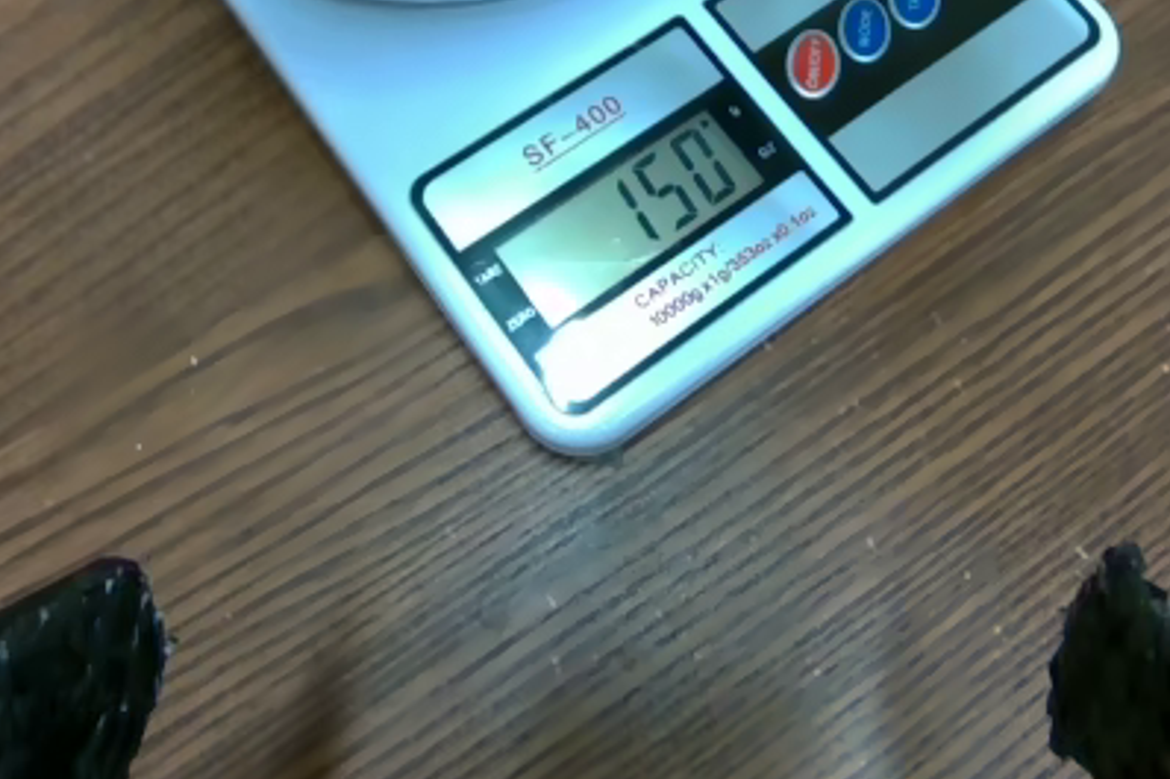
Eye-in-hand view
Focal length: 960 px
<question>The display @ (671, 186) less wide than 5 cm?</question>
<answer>Yes.</answer>
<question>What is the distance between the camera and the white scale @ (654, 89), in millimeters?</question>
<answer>Around 191 mm.</answer>
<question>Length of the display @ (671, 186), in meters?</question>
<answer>0.050 m, roughly.</answer>
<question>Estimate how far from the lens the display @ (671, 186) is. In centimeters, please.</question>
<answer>Maybe 18.5 cm.</answer>
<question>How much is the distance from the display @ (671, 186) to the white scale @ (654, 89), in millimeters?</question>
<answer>Straight line: 21 mm.</answer>
